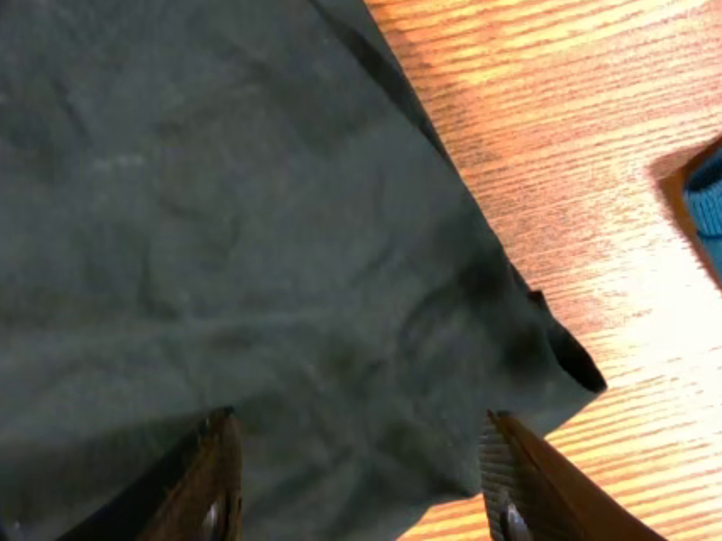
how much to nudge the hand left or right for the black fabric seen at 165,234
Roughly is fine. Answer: It comes to 7 cm left.
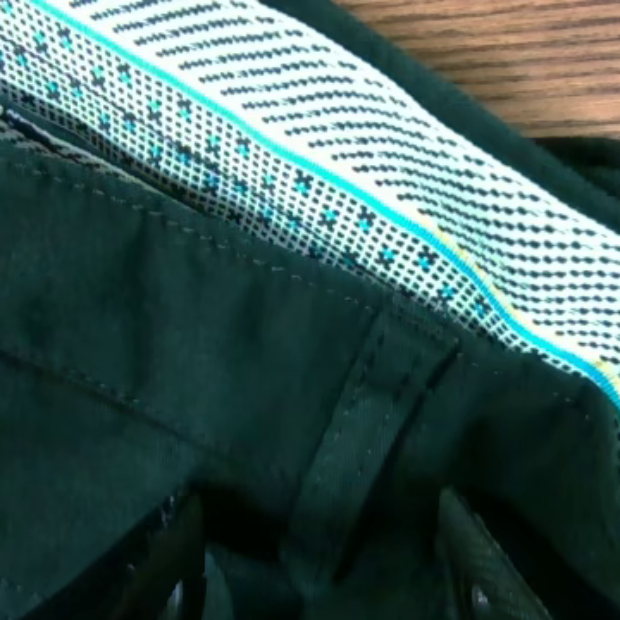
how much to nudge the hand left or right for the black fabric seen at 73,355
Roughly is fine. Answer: It comes to 5 cm left.
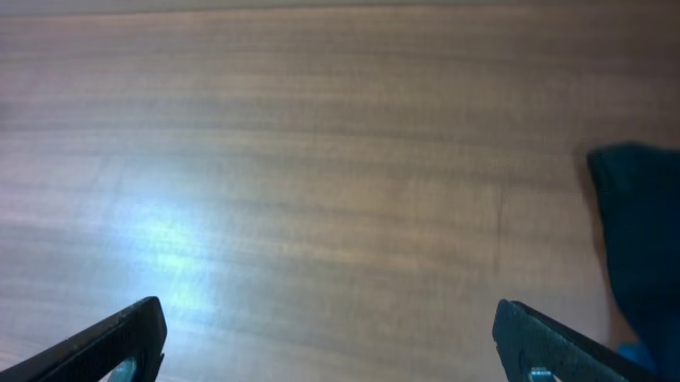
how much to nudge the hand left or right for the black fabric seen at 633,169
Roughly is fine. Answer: It comes to 28 cm right.
